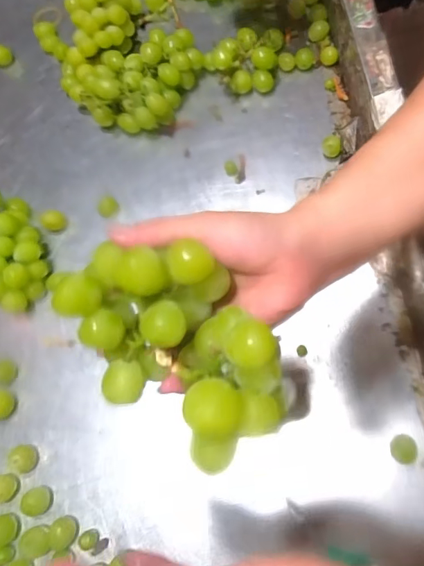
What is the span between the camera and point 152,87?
1.708 feet

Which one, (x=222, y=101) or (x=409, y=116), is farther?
(x=222, y=101)

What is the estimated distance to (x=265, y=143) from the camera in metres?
0.52

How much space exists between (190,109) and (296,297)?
395 millimetres

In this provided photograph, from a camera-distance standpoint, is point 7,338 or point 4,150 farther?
point 4,150

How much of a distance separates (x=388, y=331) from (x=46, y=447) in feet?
1.17

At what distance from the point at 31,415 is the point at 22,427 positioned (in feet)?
0.04

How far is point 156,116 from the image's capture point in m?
0.54

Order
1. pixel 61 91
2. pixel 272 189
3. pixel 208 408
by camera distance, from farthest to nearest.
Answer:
pixel 61 91
pixel 272 189
pixel 208 408

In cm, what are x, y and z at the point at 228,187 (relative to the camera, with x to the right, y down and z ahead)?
(2.4, -11.8, 52.8)

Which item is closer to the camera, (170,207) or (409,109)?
(409,109)

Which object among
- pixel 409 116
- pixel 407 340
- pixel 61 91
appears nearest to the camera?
pixel 409 116

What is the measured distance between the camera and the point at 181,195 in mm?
545

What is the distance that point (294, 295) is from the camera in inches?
10.29

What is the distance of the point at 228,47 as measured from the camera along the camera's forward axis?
0.52 m

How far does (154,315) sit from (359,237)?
130 mm

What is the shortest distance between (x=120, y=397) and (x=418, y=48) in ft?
5.21

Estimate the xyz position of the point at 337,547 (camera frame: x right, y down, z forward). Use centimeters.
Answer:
(11.3, 22.5, 40.5)

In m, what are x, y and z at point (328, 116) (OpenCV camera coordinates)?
(0.147, -0.210, 0.523)

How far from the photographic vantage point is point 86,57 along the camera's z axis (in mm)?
553

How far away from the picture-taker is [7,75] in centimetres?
60.3

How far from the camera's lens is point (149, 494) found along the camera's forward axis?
1.487ft

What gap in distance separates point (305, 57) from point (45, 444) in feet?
1.72
